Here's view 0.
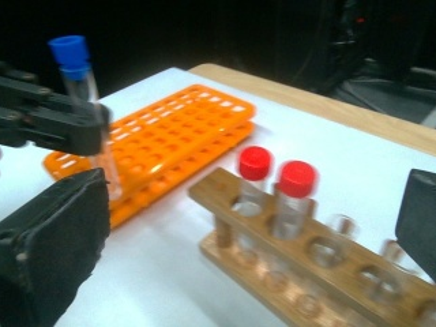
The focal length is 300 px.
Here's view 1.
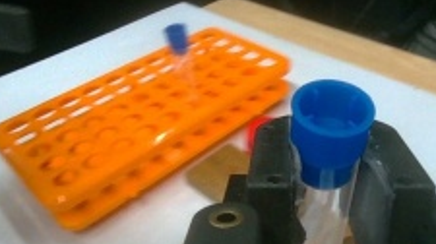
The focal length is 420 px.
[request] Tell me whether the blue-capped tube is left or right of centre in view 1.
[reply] right
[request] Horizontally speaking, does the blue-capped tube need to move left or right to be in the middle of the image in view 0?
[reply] right
